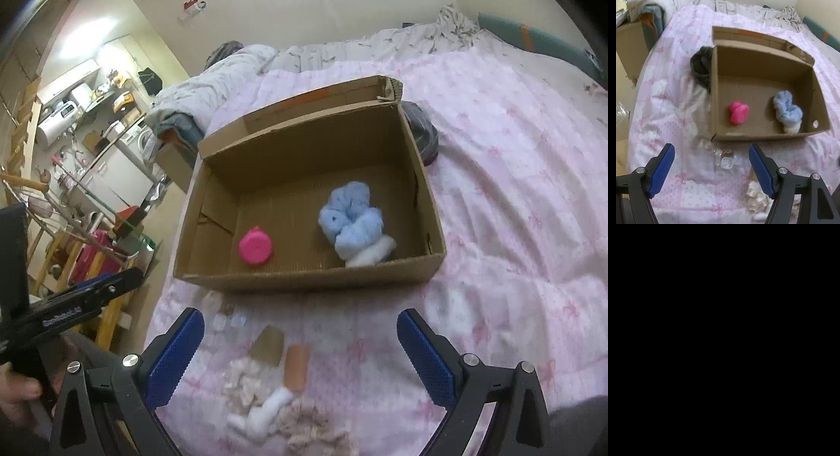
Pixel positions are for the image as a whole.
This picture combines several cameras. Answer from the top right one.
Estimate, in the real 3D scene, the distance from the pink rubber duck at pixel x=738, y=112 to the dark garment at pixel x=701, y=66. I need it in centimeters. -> 17.3 centimeters
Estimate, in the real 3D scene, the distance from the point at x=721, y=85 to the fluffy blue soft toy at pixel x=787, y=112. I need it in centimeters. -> 18.3 centimeters
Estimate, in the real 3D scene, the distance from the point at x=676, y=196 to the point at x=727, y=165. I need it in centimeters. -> 11.3 centimeters
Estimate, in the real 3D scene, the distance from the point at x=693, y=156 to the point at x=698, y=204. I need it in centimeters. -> 9.7 centimeters
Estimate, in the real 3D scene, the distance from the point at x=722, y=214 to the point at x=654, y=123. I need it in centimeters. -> 23.5 centimeters
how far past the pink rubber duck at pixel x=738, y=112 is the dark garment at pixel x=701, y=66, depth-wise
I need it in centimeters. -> 6.7 centimeters
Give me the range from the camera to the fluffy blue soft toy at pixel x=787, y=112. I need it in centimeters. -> 29.4 centimeters
